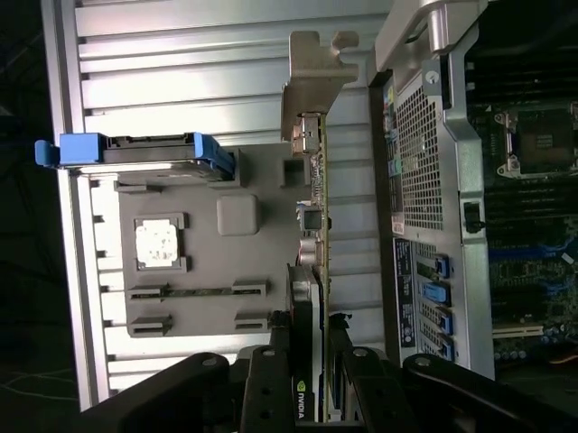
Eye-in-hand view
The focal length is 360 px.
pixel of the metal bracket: column 314, row 77
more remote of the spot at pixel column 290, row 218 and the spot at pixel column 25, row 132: spot at pixel column 25, row 132
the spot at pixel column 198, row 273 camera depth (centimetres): 39
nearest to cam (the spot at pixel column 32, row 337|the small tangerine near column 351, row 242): Not found
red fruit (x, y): Not in frame
